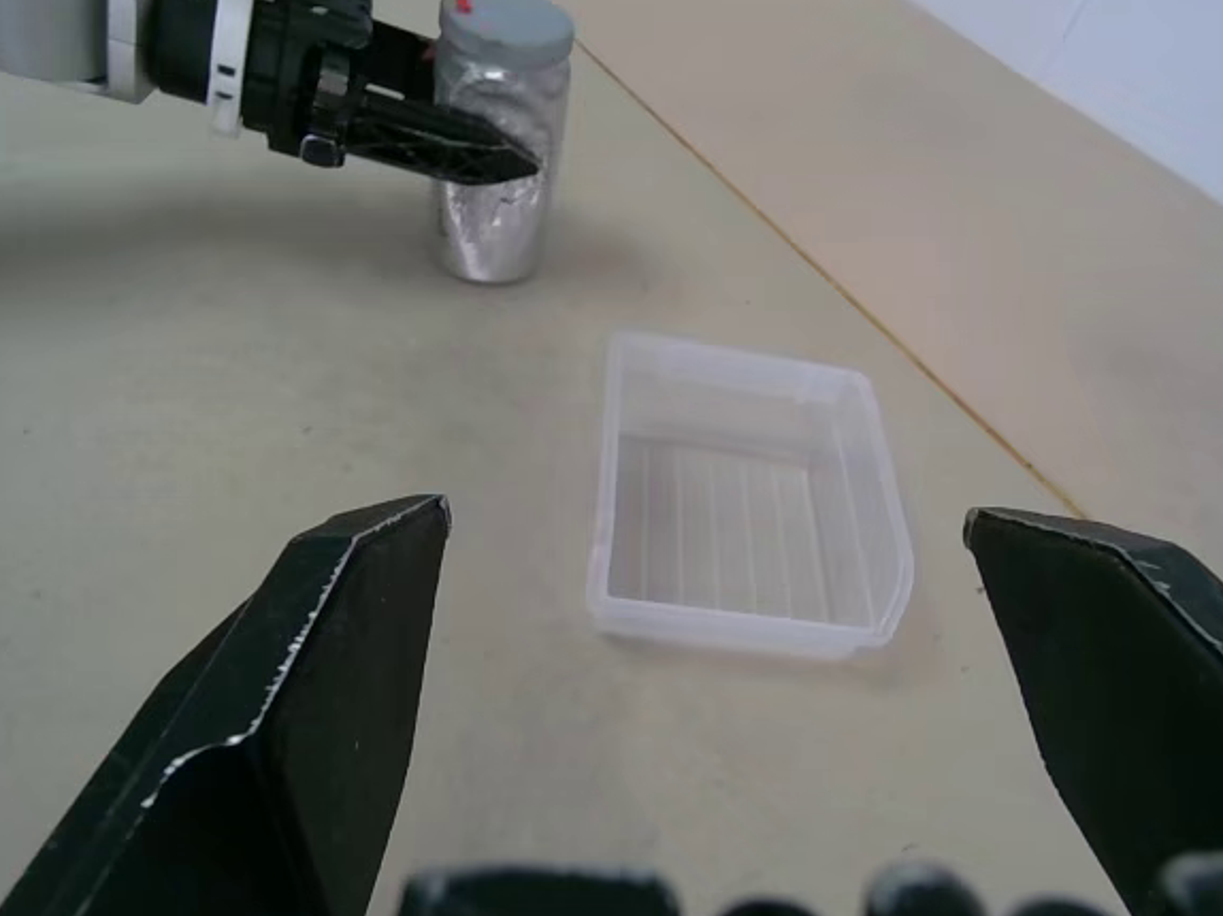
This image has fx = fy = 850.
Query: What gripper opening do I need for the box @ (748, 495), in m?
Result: Roughly 0.104 metres.
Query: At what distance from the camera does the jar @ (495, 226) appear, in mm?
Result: About 338 millimetres.
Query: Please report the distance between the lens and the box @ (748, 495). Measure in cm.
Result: Roughly 31.0 centimetres from the viewpoint.
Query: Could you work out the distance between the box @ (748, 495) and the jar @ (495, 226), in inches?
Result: About 5.8 inches, straight-line.
